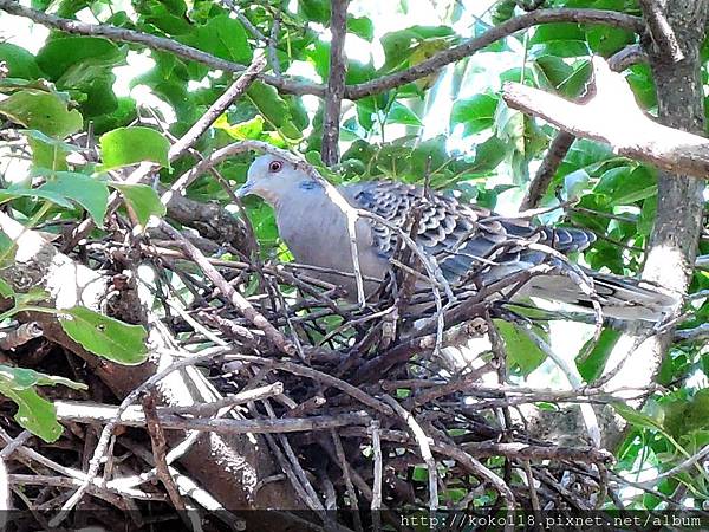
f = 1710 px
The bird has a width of 0.3 feet.
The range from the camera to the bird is 4.4 feet.
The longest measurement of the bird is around 1.2 feet.
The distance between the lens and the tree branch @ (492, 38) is 4.1 feet.
